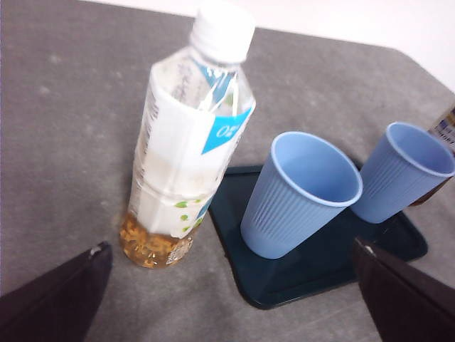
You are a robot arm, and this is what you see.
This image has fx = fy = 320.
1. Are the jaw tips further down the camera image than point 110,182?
Yes.
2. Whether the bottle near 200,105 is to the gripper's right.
No.
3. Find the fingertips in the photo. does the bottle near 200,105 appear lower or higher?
Higher.
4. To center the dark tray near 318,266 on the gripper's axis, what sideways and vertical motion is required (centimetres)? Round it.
9 to the right and 14 down
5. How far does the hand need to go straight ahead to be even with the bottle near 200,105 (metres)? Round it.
0.06
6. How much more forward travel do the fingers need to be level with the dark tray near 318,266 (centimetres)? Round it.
17
